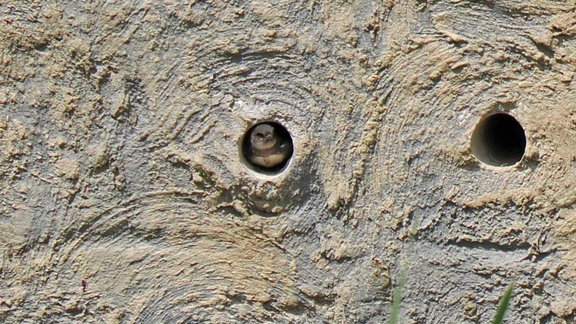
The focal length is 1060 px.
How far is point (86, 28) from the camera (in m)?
1.040
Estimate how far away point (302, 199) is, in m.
1.044
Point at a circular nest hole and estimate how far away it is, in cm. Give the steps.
Position in the image: (499, 140)
Edge pixels: (471, 140), (525, 140)
Size in the image = 525 − 471 = 54 px
Physical size ≈ 5.4 cm
Depth = focal length × physical size / size in the image = 1060 × 5.4 / 54 = 106.0 cm
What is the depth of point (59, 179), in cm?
105.4
